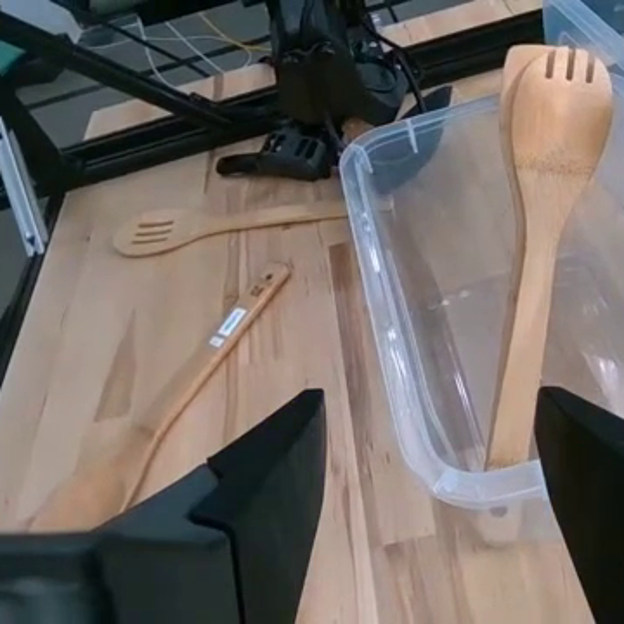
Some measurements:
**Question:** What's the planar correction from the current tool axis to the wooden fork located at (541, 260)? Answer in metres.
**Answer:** right 0.081, down 0.033

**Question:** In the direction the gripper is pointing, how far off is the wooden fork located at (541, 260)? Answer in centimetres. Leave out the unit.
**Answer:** 22.7

